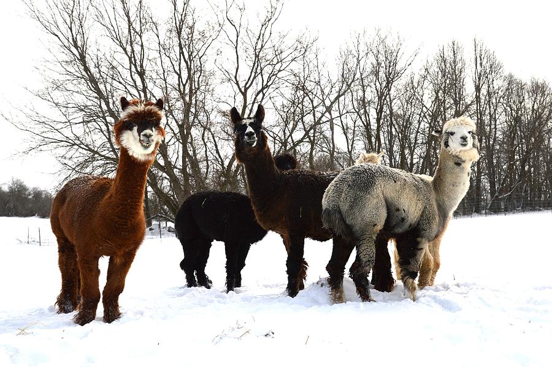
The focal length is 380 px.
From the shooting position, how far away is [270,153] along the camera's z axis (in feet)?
19.5

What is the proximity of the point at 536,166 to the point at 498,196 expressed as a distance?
5.65 m

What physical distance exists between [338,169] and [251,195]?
76.5 ft

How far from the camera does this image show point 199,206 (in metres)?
7.10

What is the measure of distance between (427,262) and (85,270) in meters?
4.56

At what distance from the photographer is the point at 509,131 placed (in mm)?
37031

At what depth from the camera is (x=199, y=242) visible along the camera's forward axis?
7.33 m

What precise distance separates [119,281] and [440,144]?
15.9ft

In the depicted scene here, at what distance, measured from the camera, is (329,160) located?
2652 centimetres

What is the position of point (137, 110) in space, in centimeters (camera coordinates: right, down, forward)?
(-163, -85, 449)

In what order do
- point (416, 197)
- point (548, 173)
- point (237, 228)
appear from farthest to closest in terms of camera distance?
point (548, 173), point (237, 228), point (416, 197)

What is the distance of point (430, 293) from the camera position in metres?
4.71

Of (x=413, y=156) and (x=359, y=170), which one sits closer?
(x=359, y=170)

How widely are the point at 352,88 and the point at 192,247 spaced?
22940mm

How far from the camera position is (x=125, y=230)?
4.35m

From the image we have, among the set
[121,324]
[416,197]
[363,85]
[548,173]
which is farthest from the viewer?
[548,173]

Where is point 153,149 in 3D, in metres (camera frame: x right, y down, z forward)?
(-1.45, -0.40, 4.50)

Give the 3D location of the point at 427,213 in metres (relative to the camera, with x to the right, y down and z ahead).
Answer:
(2.00, 0.39, 5.02)

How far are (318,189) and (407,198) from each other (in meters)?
1.45

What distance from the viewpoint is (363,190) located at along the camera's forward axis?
4.55 m

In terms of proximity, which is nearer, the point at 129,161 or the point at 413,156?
the point at 129,161

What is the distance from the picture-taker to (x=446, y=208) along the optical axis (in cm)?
531

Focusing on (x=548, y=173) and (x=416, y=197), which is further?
(x=548, y=173)
